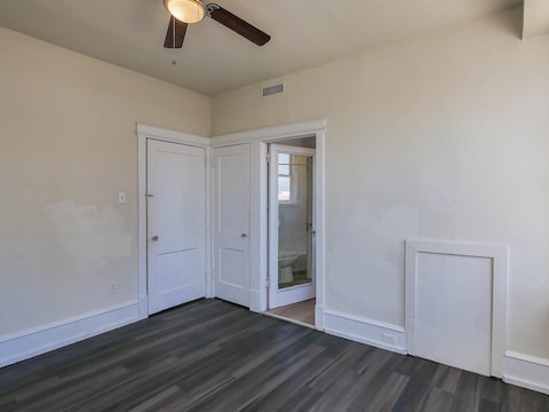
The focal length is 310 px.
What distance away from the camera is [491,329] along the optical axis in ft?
7.17

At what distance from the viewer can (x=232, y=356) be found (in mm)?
2739

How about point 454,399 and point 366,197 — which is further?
point 366,197

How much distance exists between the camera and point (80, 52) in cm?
312

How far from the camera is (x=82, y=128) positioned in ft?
10.5

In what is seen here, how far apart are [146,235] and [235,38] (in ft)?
7.63

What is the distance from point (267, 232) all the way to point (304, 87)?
5.68 ft

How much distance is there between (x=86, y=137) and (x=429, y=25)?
10.8 ft

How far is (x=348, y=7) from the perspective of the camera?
2191mm

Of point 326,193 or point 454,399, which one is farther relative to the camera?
point 326,193

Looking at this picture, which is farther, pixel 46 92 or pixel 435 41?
pixel 46 92

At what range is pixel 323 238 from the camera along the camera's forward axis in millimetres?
3130

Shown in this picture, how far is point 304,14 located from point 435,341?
282 cm

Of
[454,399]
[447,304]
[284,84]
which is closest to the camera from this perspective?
[454,399]

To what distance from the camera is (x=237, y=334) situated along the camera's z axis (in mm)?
3160

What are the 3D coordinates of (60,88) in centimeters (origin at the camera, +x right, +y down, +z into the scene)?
(-197, -109, 305)

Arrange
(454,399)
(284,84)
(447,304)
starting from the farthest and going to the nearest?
(284,84) → (447,304) → (454,399)

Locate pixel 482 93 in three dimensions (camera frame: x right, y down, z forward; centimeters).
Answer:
(160, -87, 221)

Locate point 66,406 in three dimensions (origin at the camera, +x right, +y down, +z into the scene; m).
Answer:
(-1.37, 1.34, 2.19)

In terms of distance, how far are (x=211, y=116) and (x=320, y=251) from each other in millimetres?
2457

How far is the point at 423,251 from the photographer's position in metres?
2.48

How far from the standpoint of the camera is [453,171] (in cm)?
234

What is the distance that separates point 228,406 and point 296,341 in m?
1.02
